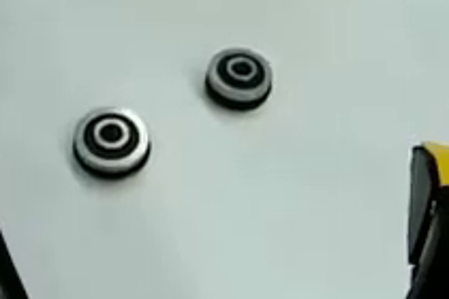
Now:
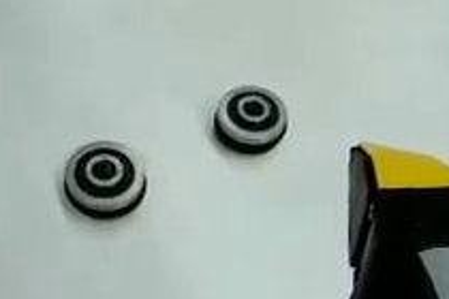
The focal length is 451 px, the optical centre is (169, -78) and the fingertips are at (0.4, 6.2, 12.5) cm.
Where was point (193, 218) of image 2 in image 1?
[189, 177]
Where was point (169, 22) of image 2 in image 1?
out of view
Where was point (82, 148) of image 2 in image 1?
[88, 113]
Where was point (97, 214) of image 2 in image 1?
[105, 175]
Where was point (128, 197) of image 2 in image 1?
[134, 158]
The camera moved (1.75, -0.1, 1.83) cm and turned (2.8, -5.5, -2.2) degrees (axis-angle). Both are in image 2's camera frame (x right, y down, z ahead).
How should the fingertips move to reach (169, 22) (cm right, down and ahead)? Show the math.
In image 1: out of view, so can't triangulate
Depth: about 34.0 cm
Right of the camera: about 0.0 cm
Down from the camera: about 7.7 cm
Offset = (right, down, depth) - fingertips = (0.0, 7.7, 34.0) - (0.4, 6.2, 12.5) = (-0.4, 1.5, 21.5) cm
Is that point where the fingertips would close? no
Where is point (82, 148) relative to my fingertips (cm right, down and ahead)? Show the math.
In image 1: (88, 113)
Lens distortion: large, but it mostly cancels out here
Without the rotation = (88, 113) rotated by (-2.8, 5.5, 2.2) degrees = (123, 134)
Shift in x = 123 - 82 = 41 px
Pixels from centre = 123 - 169 = -46 px
Depth = (focal length * move right - pixels from centre * move ahead) / shift = (451 * 1.75 - (-46) * 1.83) / 41 = (789.25 - (-84.18)) / 41 = 873.43 / 41 = 21.3 cm
Right of the camera: about -4.6 cm
Down from the camera: about 11.9 cm
Offset = (right, down, depth) - fingertips = (-4.6, 11.9, 21.3) - (0.4, 6.2, 12.5) = (-5.0, 5.7, 8.8) cm
Is that point where the fingertips would close? no
